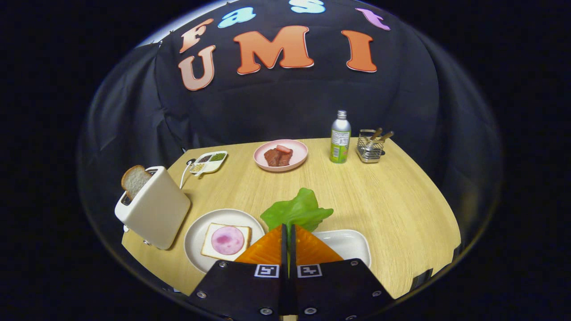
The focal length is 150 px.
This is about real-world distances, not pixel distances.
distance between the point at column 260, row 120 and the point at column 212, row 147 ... 0.308 m
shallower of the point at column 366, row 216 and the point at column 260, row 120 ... the point at column 366, row 216
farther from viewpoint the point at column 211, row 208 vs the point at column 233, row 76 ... the point at column 233, row 76
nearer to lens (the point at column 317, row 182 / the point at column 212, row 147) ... the point at column 317, row 182
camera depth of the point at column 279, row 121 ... 0.725 m
